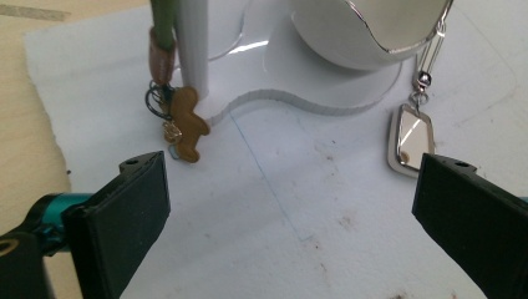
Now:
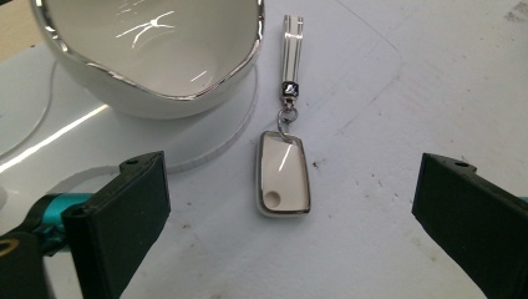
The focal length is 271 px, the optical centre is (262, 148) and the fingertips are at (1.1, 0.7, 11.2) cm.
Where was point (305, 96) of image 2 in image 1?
[433, 87]
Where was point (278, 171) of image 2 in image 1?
[410, 137]
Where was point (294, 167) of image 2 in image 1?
[423, 139]
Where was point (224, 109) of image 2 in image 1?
[374, 76]
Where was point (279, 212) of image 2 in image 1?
[408, 167]
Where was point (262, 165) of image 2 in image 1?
[399, 129]
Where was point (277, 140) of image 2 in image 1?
[410, 114]
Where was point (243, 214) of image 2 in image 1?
[374, 163]
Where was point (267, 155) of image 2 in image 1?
[403, 123]
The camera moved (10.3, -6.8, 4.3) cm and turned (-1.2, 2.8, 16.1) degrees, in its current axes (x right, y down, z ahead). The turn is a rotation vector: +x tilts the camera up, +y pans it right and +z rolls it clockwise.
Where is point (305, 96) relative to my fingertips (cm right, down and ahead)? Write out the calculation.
Same point in image 1: (433, 87)
Lens distortion: small
With the camera's turn undone = (433, 87) rotated by (1.2, -2.8, -16.1) degrees = (393, 40)
Disparity in x = 393 - 305 = 88 px
Pixels from centre = 393 - 262 = 131 px
Depth = (focal length · move right - pixels from centre · move ahead) / disparity = (271 · 10.3 - 131 · 4.3) / 88 = (2791.3 - 563.3) / 88 = 2228 / 88 = 25.3 cm
Right of the camera = (x - centre x) · depth / focal length = (305 - 262) · 25.3 / 271 = 4.0 cm
Down from the camera = (y - centre y) · depth / focal length = (96 - 148) · 25.3 / 271 = -4.9 cm
Offset = (right, down, depth) - fingertips = (4.0, -4.9, 25.3) - (1.1, 0.7, 11.2) = (2.9, -5.6, 14.1) cm
Between the fingers? no
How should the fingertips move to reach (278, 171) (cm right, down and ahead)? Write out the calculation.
Same point in image 1: (410, 137)
Lens distortion: small
With the camera's turn undone = (410, 137) rotated by (1.2, -2.8, -16.1) degrees = (384, 94)
Disparity in x = 384 - 278 = 106 px
Pixels from centre = 384 - 262 = 122 px
Depth = (focal length · move right - pixels from centre · move ahead) / disparity = (271 · 10.3 - 122 · 4.3) / 106 = (2791.3 - 524.6) / 106 = 2266.7 / 106 = 21.4 cm
Right of the camera = (x - centre x) · depth / focal length = (278 - 262) · 21.4 / 271 = 1.3 cm
Down from the camera = (y - centre y) · depth / focal length = (171 - 148) · 21.4 / 271 = 1.8 cm
Offset = (right, down, depth) - fingertips = (1.3, 1.8, 21.4) - (1.1, 0.7, 11.2) = (0.2, 1.1, 10.2) cm
Between the fingers? no
